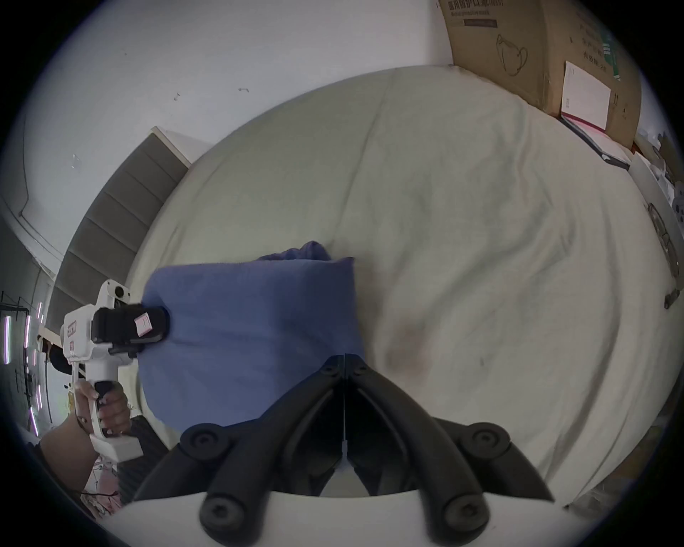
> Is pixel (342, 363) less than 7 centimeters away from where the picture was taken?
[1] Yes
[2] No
[2] No
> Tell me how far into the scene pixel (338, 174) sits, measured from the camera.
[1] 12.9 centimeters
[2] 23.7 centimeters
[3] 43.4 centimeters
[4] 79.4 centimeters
[2] 23.7 centimeters
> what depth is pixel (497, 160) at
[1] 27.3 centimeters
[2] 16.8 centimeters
[2] 16.8 centimeters
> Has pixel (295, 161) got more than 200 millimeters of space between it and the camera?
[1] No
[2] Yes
[2] Yes
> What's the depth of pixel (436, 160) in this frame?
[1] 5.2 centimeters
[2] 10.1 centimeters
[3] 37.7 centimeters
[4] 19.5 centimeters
[4] 19.5 centimeters
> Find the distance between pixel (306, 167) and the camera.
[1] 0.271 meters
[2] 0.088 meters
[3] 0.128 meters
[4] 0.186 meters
[1] 0.271 meters
